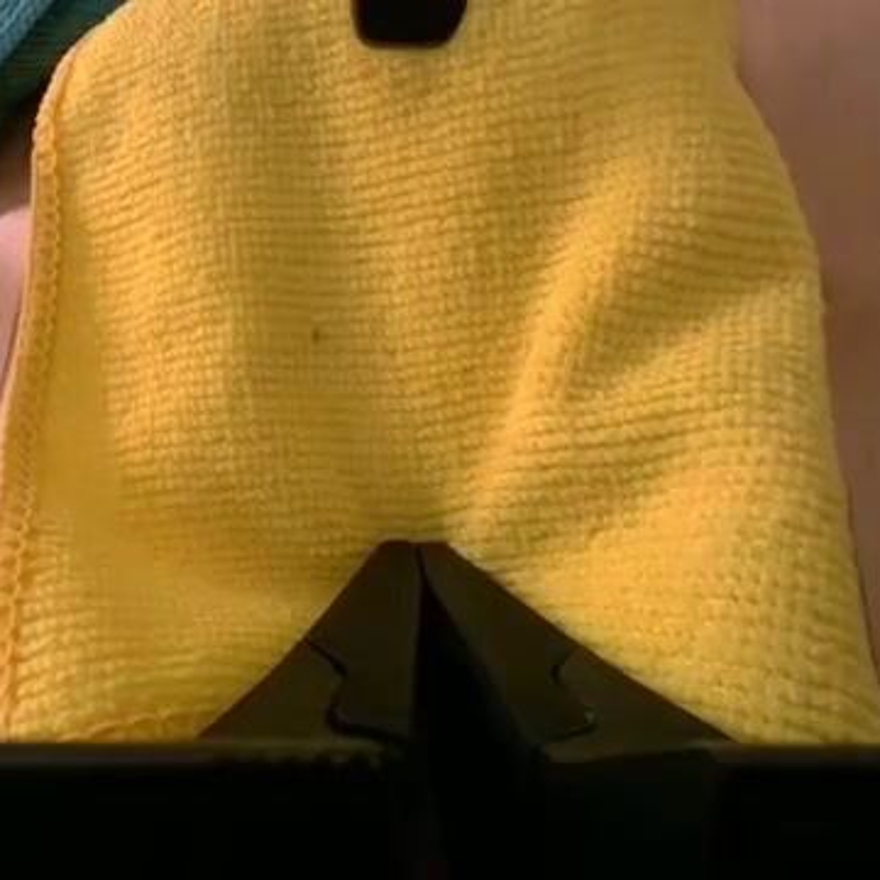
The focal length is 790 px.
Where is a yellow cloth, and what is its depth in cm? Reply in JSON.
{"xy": [424, 306], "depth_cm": 11.1}
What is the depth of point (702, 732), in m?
0.06
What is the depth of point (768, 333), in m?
0.10
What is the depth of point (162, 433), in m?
0.11
